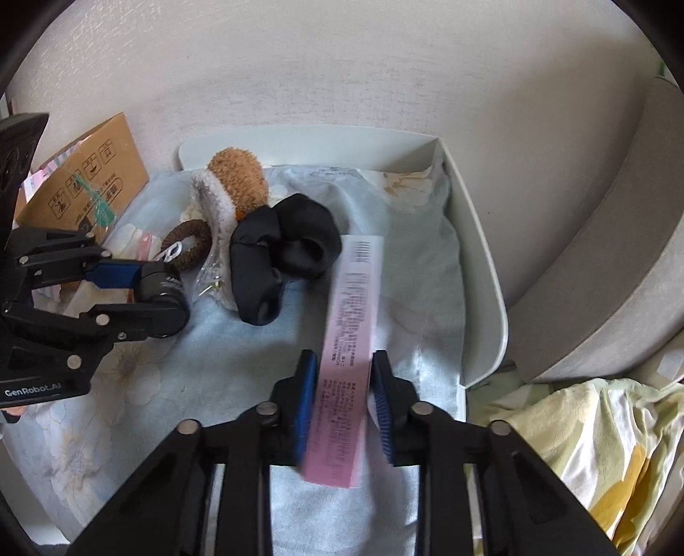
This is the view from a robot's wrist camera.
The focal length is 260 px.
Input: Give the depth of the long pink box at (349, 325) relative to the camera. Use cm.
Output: 12.4 cm
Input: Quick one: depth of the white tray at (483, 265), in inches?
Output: 4.8 in
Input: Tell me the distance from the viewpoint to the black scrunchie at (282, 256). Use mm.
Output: 132 mm
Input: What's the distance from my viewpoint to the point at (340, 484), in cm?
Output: 8.8 cm
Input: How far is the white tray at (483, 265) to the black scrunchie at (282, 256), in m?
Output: 0.105 m
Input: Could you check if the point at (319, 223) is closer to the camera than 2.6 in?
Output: no
